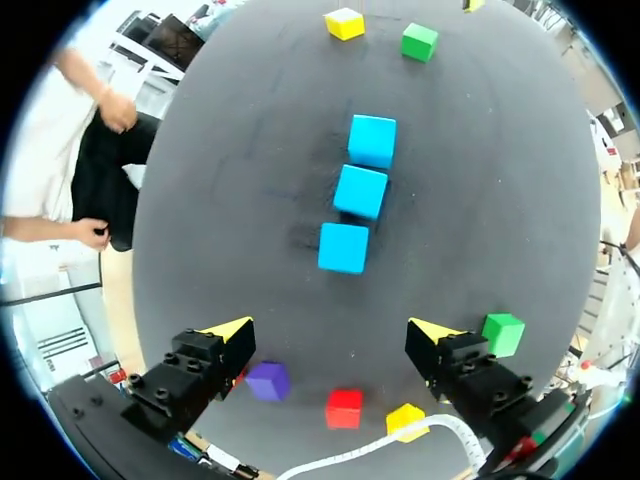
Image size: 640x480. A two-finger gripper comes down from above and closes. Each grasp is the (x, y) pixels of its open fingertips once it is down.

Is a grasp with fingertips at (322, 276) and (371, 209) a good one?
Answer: No

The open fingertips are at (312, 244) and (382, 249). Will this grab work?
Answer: Yes

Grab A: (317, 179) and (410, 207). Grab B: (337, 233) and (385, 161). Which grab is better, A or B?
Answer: A

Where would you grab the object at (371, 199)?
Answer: [[328, 188], [395, 205]]

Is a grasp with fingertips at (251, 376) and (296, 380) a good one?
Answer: Yes

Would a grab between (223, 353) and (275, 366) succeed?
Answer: No

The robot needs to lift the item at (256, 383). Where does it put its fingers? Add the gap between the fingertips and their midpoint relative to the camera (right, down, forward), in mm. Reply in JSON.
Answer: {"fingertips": [[246, 371], [299, 380]], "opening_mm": 63, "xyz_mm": [-60, 135, 179]}

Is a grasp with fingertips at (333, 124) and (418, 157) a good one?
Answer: Yes

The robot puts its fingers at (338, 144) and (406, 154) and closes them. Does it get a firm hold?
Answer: Yes

